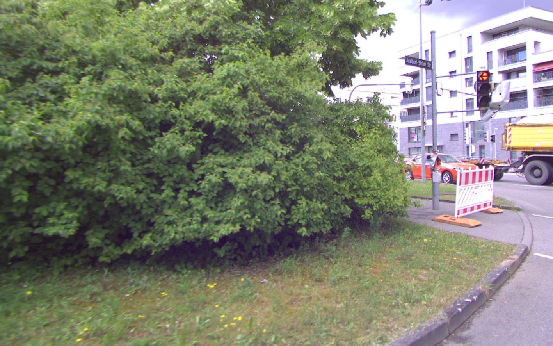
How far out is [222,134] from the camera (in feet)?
16.6

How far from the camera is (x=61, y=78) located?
4491 mm

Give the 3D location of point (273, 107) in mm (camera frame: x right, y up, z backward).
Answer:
(-43, 955, -5864)

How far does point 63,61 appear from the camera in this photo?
15.3 feet

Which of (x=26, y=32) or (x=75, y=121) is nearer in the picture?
(x=75, y=121)

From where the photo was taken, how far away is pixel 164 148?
4.39 m

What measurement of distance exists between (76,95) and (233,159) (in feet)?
6.00

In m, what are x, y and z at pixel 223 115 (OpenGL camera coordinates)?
(-0.66, 0.69, -4.78)

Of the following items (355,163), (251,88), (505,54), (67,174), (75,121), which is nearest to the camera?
(75,121)

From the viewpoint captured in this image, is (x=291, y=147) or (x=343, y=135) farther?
(x=343, y=135)

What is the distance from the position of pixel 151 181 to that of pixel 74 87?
128 cm

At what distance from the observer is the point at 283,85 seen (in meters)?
5.41

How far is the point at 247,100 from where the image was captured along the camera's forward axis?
5089mm

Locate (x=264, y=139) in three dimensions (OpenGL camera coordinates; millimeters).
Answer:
(-152, 431, -5151)

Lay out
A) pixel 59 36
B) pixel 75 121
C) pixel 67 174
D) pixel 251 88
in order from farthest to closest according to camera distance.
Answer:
1. pixel 251 88
2. pixel 59 36
3. pixel 67 174
4. pixel 75 121

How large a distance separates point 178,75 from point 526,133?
17143mm

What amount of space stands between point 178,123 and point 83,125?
51.7 inches

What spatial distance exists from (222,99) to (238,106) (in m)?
0.24

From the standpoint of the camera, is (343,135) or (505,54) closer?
(343,135)

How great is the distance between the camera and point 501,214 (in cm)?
876

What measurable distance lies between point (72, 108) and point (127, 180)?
3.03 ft

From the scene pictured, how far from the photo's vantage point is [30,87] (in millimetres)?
4475

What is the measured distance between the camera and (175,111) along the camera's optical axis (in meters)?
4.64
